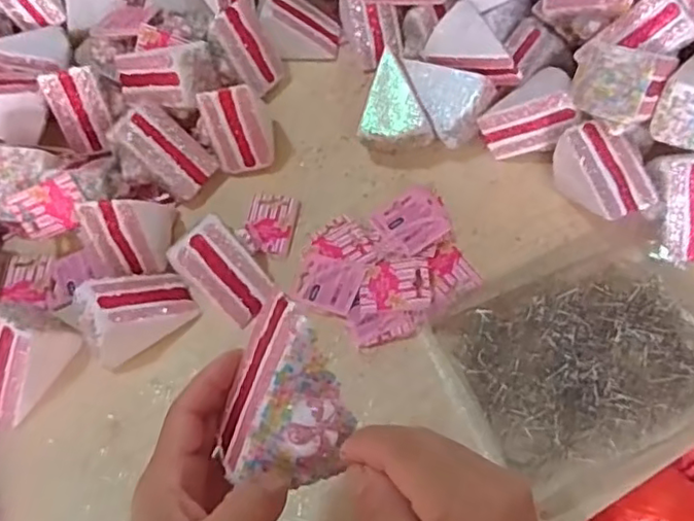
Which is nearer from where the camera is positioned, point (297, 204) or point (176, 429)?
point (176, 429)

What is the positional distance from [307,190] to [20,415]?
0.32m

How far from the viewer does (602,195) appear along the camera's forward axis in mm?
552

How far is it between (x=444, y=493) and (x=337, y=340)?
0.32 metres

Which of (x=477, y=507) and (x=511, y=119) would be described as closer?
(x=477, y=507)

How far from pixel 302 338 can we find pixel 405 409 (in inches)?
10.16

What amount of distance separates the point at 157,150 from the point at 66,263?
13.7cm

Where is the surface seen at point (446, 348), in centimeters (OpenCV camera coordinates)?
(8.5, 7.5, 54.3)

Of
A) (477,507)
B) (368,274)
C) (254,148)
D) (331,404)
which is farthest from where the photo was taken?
(254,148)

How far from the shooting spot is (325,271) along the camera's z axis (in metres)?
0.57

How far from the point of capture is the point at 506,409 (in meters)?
0.51

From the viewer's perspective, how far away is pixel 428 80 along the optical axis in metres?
0.60

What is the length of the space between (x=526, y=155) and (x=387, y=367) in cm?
25.4

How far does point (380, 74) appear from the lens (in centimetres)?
60.3

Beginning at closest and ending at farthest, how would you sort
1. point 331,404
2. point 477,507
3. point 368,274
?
1. point 477,507
2. point 331,404
3. point 368,274

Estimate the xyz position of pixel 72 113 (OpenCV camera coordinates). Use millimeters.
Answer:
(-264, -141, 634)

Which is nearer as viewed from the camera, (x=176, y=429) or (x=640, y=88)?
(x=176, y=429)

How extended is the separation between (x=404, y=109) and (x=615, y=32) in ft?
0.65

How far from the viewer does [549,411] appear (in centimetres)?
50.9

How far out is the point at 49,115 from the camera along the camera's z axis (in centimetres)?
64.3

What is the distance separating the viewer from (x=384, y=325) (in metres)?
0.55

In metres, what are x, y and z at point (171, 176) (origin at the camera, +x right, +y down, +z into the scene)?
(-0.165, -0.079, 0.613)

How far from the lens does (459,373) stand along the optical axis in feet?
1.74
